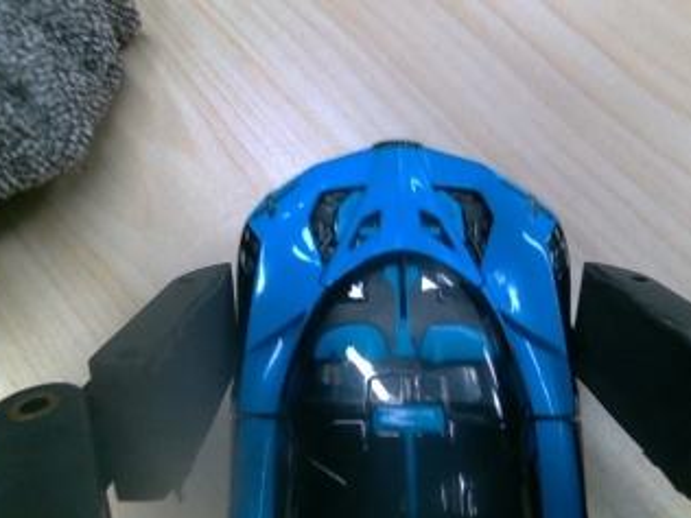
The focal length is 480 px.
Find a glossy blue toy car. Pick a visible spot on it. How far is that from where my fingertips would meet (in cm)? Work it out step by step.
Where the fingertips would meet: at (402, 289), depth ~ 11.2 cm
Glossy blue toy car: at (405, 387), depth ~ 7.3 cm
Forward = object depth - fingertip depth = 7.3 - 11.2 = -3.9 cm
Right of the fingertips ~ -0.3 cm
Down from the fingertips ~ 1.3 cm
Total distance = sqrt(forward**2 + right**2 + down**2) = sqrt((-3.9)**2 + (-0.3)**2 + 1.3**2) = 4.1 cm
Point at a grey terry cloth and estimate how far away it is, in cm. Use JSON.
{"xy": [9, 60], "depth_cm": 11.1}
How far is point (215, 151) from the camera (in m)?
0.131
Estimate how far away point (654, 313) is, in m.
0.071
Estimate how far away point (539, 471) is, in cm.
7.1
